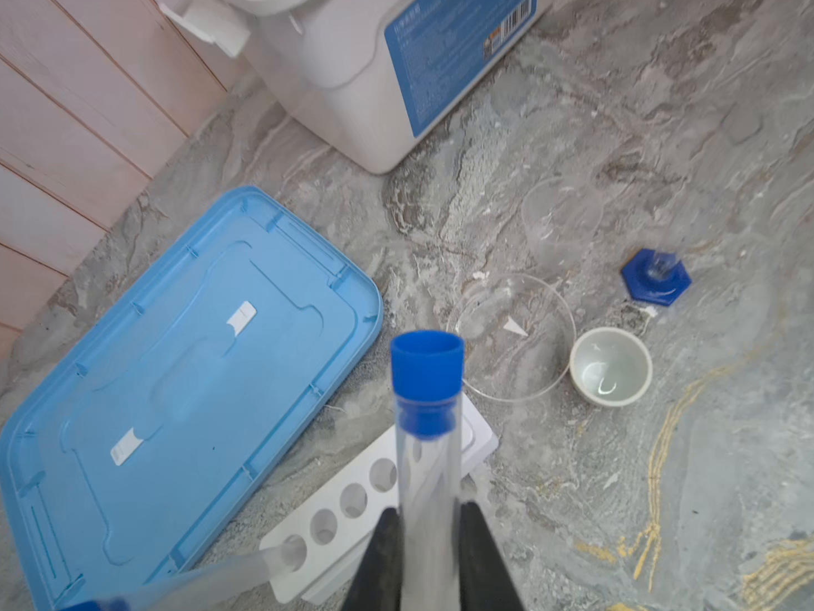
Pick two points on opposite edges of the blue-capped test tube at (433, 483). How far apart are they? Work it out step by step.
Actual size ≈ 1.4 cm
Endpoints: (398, 483), (459, 483)
Size in pixels = 459 − 398 = 61 px
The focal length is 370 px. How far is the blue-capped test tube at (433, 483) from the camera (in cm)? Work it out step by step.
Distance from the camera = focal length × actual size / size in pixels = 370 × 1.4 / 61 = 8.5 cm
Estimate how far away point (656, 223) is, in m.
0.28
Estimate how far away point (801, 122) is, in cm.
28.7
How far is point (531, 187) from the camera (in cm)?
32.5
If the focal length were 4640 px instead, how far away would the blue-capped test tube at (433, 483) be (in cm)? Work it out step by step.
Distance from the camera = focal length × actual size / size in pixels = 4640 × 1.4 / 61 = 106.5 cm
